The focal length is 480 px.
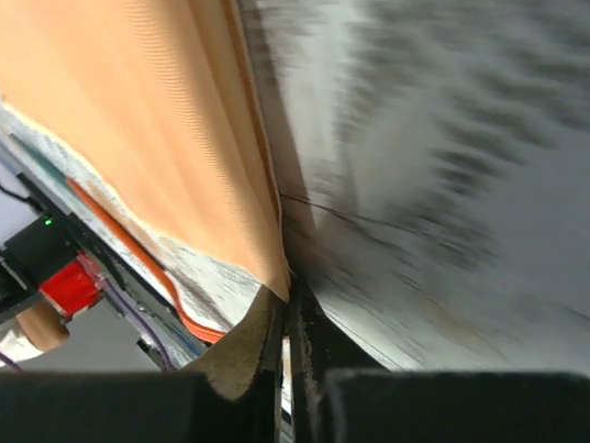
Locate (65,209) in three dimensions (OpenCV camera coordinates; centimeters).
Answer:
(-24.8, -1.3, 50.9)

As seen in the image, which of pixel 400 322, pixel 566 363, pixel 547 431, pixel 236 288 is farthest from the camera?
pixel 236 288

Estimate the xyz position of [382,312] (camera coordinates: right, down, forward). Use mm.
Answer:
(23, 24, 123)

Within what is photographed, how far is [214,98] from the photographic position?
9.4cm

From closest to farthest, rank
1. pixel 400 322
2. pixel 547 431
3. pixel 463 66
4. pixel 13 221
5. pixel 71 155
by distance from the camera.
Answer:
pixel 547 431 < pixel 463 66 < pixel 400 322 < pixel 71 155 < pixel 13 221

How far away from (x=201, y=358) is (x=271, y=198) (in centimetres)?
4.7

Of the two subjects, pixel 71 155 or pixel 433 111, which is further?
pixel 71 155

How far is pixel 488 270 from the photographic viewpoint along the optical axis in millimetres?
83

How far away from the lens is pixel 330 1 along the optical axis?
6.9cm

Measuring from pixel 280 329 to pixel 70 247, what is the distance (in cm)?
50.4

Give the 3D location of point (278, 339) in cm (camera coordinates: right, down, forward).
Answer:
(-0.3, 2.3, 9.3)

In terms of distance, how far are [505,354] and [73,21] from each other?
134 mm

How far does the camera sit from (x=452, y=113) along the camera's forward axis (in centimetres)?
6.6

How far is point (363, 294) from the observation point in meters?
0.124

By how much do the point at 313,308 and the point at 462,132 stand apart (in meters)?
0.058

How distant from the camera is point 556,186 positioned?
6.2cm

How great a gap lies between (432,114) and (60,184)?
38.6 centimetres

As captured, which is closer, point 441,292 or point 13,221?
point 441,292

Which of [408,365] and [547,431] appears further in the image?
[408,365]

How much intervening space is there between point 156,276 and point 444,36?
27.4 centimetres

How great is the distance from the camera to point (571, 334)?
0.257 feet

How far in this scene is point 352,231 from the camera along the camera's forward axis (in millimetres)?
107

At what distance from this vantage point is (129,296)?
22.09 inches
